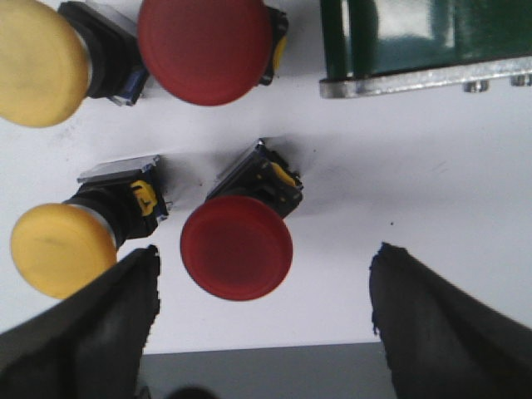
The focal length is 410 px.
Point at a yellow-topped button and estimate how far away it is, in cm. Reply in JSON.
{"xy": [61, 247], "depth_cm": 14.4}
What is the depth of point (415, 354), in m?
0.09
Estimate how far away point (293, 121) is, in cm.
19.5
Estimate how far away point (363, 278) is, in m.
0.22
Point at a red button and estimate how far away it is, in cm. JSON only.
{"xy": [235, 240], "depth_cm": 13.3}
